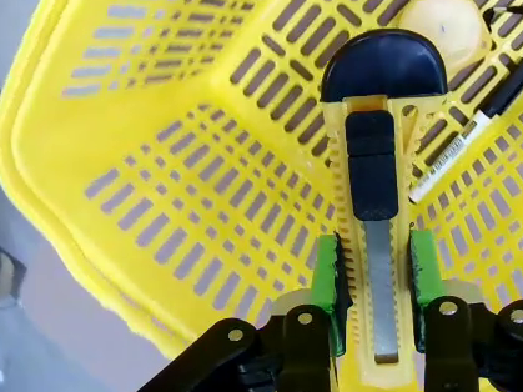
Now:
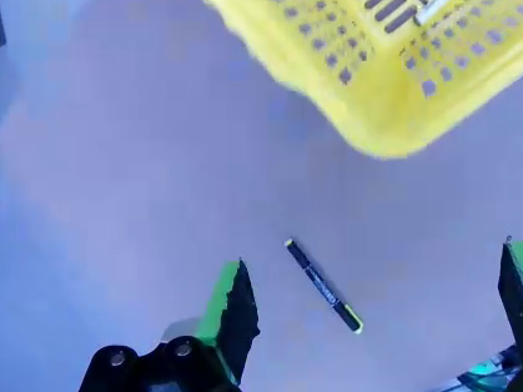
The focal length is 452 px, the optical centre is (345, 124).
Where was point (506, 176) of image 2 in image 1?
hidden
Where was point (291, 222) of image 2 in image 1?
hidden
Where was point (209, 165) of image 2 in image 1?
hidden
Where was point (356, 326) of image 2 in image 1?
out of view
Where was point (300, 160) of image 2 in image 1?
hidden
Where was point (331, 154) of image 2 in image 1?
hidden
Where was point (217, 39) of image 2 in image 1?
hidden
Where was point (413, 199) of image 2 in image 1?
hidden
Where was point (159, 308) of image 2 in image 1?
out of view
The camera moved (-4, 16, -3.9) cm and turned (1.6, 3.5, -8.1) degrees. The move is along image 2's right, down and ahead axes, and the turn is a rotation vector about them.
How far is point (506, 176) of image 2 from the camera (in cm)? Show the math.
Match in image 1: hidden, so can't triangulate
Estimated depth ≈ 41.8 cm
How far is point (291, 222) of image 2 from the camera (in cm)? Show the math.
Match in image 1: hidden, so can't triangulate
Estimated depth ≈ 44.4 cm
